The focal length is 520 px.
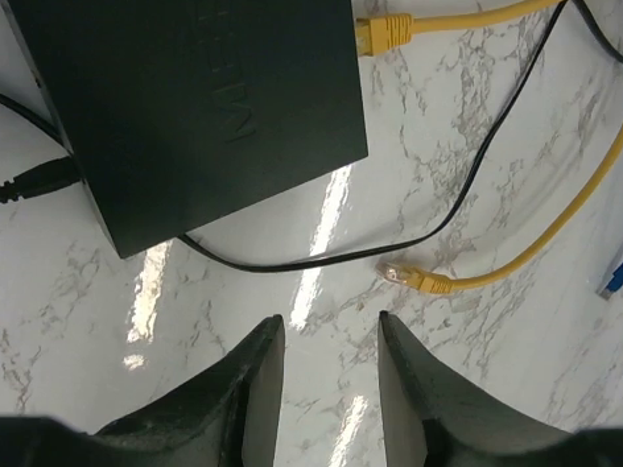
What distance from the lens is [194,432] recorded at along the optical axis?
2.63 inches

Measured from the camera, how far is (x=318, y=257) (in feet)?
0.803

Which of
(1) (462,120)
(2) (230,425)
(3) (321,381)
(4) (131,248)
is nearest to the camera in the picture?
(2) (230,425)

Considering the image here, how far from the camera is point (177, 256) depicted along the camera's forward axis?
207 mm

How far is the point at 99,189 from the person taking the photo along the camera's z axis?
0.509ft

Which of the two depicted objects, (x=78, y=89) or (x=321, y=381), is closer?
(x=78, y=89)

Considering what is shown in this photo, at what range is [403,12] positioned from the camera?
218mm

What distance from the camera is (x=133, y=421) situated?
0.245ft

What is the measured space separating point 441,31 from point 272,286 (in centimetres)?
13.8

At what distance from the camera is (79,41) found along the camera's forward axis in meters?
0.139

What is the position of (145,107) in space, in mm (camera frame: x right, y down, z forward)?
(-48, -36, 153)

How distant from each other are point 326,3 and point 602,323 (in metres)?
0.403

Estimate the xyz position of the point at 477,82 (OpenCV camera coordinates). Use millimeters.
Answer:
(82, -74, 254)

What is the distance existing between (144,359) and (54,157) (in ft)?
0.298

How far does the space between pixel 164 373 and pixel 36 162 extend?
0.339ft

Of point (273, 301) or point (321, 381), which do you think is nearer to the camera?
point (273, 301)

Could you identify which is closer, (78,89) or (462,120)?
(78,89)

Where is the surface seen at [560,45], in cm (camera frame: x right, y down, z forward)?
(13.4, -10.1, 27.6)

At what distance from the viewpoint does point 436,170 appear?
263mm

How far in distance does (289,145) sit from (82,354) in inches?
4.48

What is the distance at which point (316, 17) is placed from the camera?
6.73 inches

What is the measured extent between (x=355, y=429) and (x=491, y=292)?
124 millimetres

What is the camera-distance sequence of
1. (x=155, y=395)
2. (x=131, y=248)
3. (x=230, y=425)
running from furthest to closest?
(x=155, y=395) → (x=131, y=248) → (x=230, y=425)
